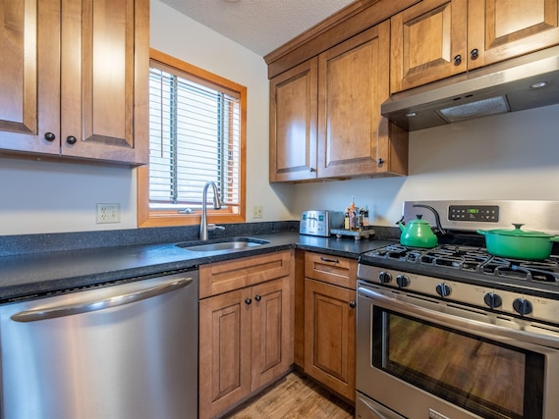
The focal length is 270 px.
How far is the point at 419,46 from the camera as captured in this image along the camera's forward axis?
4.74 ft

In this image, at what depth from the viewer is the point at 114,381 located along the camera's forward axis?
1052mm

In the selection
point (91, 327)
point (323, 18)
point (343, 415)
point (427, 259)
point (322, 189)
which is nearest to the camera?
point (91, 327)

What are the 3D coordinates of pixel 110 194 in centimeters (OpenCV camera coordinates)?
(-95, -8, 156)

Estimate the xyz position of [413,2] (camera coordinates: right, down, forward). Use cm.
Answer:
(74, -114, 146)

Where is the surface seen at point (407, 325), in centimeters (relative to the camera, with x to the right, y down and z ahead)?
(59, 53, 121)

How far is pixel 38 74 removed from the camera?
1.11m

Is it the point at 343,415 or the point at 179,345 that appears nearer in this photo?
the point at 179,345

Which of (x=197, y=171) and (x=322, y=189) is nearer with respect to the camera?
(x=197, y=171)

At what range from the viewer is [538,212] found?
1.31m

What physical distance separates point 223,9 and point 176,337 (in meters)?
1.93

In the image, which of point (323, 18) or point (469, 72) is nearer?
point (469, 72)

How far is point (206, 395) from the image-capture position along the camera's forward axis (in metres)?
1.34

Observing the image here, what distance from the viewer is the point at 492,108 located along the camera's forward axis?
1378 mm

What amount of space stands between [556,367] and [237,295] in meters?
1.28

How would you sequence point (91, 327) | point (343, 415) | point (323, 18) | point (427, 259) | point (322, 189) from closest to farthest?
point (91, 327) < point (427, 259) < point (343, 415) < point (323, 18) < point (322, 189)

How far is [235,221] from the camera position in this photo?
7.04 ft

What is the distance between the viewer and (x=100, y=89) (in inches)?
48.9

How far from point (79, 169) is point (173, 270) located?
80cm

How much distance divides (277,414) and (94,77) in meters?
1.91

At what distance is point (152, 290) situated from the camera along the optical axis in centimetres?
112

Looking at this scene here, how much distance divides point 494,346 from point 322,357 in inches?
35.9

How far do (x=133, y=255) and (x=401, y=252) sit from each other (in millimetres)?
1330
